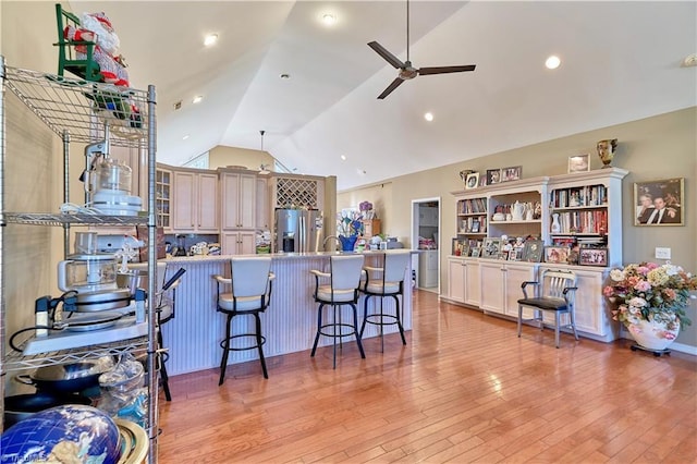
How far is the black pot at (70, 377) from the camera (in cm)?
117.7
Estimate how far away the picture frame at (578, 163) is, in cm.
448.4
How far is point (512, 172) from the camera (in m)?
5.379
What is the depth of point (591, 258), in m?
4.168
